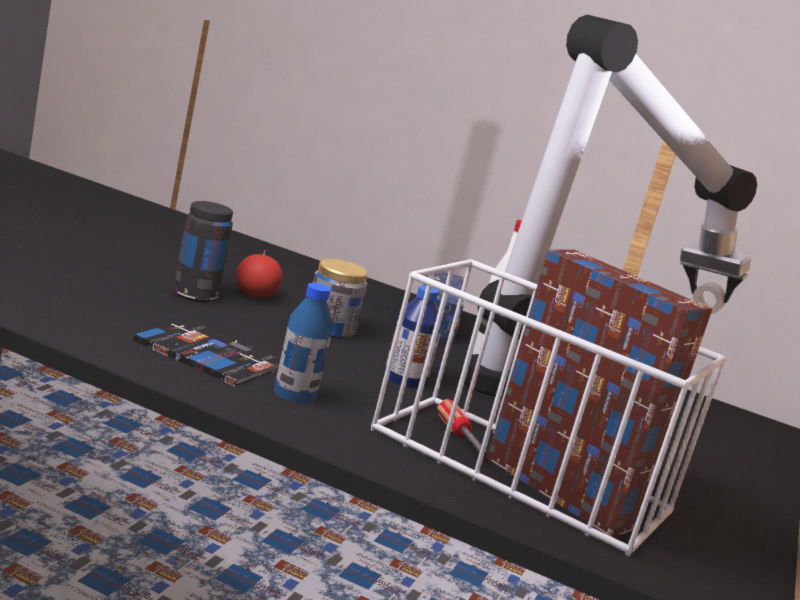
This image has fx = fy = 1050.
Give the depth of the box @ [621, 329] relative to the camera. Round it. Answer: 1.2 m
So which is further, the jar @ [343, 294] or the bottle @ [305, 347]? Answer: the jar
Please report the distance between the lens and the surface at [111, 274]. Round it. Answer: 1.7 m
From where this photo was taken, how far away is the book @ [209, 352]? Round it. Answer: 1.4 m
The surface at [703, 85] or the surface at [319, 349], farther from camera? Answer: the surface at [703, 85]
